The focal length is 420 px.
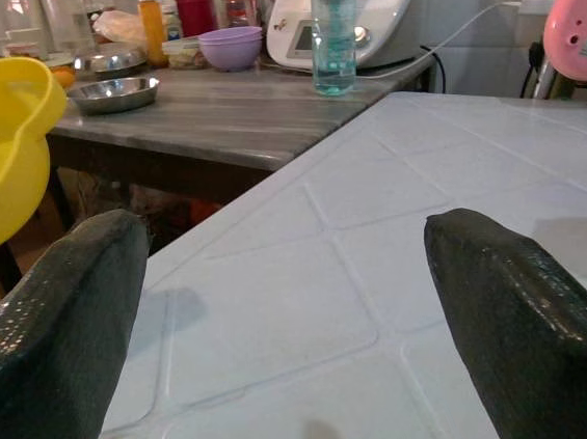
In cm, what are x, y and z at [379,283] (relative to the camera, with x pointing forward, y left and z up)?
(25.2, -5.0, -3.8)

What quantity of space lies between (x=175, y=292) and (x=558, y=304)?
0.224m

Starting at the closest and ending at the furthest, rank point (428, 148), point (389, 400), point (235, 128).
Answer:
point (389, 400) < point (428, 148) < point (235, 128)

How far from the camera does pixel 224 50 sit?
879mm

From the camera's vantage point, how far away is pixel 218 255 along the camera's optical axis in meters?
0.287

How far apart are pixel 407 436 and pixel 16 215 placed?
0.663 ft

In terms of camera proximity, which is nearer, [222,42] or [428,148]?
[428,148]

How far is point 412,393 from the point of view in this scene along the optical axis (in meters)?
0.185

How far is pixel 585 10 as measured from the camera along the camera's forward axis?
0.487m

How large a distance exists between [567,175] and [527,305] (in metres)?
0.373

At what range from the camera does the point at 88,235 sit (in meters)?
0.077

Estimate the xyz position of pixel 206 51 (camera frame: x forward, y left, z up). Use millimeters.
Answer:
(900, 190, 365)

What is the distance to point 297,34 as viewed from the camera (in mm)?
829

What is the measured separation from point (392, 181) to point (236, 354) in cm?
23.4

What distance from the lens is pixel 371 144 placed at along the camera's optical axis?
47.2 cm

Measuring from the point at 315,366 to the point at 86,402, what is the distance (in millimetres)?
145

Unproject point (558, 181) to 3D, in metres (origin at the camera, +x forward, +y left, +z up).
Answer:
(0.366, -0.225, 0.033)

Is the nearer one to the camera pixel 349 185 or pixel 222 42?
pixel 349 185

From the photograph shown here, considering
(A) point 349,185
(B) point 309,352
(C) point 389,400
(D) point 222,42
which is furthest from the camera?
(D) point 222,42

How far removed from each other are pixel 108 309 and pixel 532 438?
73 millimetres

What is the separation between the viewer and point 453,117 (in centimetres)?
54.7

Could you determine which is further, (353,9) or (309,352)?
(353,9)

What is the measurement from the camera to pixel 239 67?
3.003 ft
